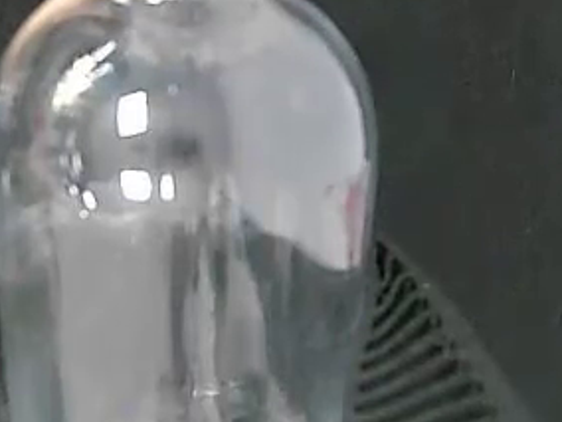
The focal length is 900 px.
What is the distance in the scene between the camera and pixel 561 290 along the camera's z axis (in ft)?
0.941

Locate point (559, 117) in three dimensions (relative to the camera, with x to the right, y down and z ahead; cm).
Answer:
(8.5, -2.9, 28.2)

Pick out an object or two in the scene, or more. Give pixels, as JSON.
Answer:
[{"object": "upright uncapped bottle", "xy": [183, 181]}]

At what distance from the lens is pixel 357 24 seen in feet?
0.860

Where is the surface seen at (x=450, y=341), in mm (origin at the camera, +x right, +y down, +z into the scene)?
(19, 15, 106)

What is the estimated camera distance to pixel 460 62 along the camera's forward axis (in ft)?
0.892

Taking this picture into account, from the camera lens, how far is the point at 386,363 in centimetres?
10.5

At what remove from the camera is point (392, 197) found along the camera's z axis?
26.9 centimetres

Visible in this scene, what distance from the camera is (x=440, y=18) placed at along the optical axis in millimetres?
269

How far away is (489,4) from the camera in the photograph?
273 millimetres

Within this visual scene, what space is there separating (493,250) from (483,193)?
0.018m

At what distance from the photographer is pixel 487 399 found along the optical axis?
98mm
